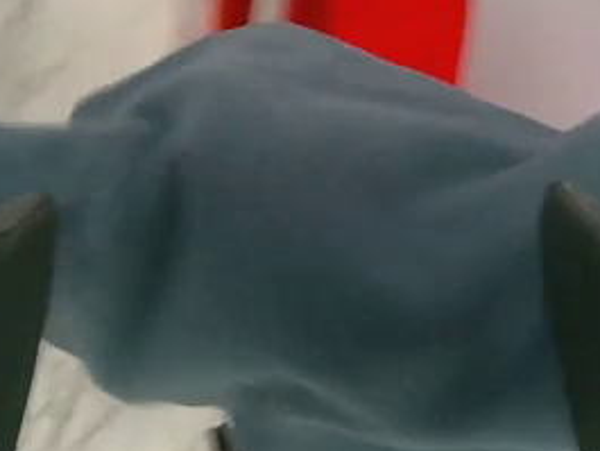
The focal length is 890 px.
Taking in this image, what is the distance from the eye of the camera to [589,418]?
0.13m

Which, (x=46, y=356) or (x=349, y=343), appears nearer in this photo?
(x=349, y=343)

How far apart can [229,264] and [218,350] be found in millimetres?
17

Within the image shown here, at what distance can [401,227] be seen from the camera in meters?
0.16

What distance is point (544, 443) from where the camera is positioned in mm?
154

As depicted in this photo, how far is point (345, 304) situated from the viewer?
16.1cm

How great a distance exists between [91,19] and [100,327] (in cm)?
37.0

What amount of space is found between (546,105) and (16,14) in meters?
0.51

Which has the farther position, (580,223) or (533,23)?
(533,23)

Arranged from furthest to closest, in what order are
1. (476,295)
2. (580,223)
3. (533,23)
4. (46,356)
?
(533,23)
(46,356)
(476,295)
(580,223)

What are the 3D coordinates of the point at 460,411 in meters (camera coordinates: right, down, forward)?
(0.027, 0.031, 0.153)

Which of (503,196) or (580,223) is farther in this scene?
(503,196)

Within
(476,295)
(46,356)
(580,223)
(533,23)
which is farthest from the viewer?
(533,23)

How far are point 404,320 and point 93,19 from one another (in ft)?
1.33

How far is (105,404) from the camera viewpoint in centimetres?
55.9

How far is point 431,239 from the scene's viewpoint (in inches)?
6.32

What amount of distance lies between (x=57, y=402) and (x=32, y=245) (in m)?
0.41

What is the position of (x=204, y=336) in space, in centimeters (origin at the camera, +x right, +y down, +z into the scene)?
(-1.8, 2.1, 17.4)

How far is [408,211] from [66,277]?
0.226 feet

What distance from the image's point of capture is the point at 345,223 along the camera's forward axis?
16.6 cm

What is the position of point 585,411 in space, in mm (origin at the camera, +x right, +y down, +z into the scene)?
(41, 26, 131)

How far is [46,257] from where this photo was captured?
0.15 meters

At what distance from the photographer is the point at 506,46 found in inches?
32.51
